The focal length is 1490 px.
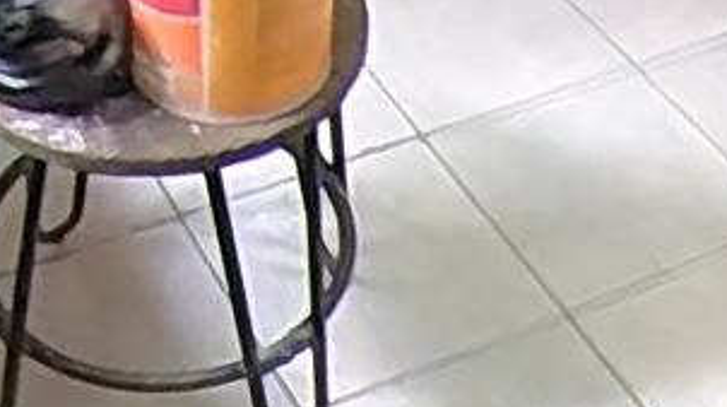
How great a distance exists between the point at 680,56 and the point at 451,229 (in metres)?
0.42

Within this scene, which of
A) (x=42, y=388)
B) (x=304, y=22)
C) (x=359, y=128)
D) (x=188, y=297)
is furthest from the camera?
(x=359, y=128)

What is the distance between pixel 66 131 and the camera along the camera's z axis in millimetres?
1041

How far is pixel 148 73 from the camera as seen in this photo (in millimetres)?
1059

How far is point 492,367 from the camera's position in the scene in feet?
4.90

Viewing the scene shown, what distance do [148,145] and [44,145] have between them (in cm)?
7.3

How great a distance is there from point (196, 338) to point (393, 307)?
20.6 cm

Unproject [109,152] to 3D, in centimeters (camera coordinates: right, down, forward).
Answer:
(-17.8, -3.5, 104.0)

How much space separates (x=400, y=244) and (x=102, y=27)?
627 mm

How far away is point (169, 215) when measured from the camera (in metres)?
1.61

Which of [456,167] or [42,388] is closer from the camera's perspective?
[42,388]

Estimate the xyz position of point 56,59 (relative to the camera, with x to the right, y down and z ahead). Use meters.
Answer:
(-0.213, -0.100, 1.026)

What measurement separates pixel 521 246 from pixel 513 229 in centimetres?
2.4

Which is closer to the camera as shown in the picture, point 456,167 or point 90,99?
point 90,99

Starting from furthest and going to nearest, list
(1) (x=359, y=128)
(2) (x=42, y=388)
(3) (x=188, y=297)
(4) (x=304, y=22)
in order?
(1) (x=359, y=128) → (3) (x=188, y=297) → (2) (x=42, y=388) → (4) (x=304, y=22)

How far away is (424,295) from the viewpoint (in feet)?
5.12

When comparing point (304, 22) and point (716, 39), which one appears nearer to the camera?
point (304, 22)

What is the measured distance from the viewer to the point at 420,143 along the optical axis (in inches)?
69.29

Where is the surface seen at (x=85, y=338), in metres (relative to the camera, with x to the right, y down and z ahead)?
(-0.282, 0.137, 1.512)

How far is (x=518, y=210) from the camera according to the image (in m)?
1.66

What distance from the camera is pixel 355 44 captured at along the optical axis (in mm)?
1116

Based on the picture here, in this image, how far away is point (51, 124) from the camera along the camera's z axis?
3.447ft

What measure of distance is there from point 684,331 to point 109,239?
602 mm
